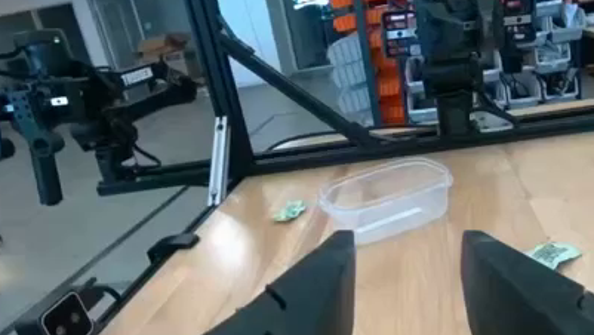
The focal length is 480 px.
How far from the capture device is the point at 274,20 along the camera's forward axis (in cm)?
522.4

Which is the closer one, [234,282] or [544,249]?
[544,249]

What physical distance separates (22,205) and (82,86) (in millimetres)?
3884

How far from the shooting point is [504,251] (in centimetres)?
8.9

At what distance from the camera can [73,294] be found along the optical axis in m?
0.447

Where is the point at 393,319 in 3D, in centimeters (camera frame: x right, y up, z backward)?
(7.7, -12.1, -37.6)

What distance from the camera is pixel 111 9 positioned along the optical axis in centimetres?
525.5

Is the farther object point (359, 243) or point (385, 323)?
point (359, 243)

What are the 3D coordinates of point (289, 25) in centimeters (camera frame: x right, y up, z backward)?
(-6.5, 151.5, -521.8)

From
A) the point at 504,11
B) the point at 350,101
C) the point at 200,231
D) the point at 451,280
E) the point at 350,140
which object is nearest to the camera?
the point at 451,280

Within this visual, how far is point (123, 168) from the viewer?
0.919m

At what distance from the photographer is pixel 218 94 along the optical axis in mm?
792

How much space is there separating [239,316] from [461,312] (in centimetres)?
33.8

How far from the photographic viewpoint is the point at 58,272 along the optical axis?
281.6cm

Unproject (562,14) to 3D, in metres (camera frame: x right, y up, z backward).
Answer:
(1.081, 0.629, -1.838)

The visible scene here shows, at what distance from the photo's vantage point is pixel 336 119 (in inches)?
30.92

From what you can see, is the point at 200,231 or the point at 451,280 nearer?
the point at 451,280

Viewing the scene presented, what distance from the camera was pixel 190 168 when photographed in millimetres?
907

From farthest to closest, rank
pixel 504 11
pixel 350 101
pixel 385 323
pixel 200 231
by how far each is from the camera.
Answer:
pixel 350 101, pixel 200 231, pixel 504 11, pixel 385 323

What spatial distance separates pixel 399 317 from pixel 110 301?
33.3 centimetres

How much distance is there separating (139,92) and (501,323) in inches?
40.20

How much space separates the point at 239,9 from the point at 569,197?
16.783ft

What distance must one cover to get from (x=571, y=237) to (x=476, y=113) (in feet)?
1.198
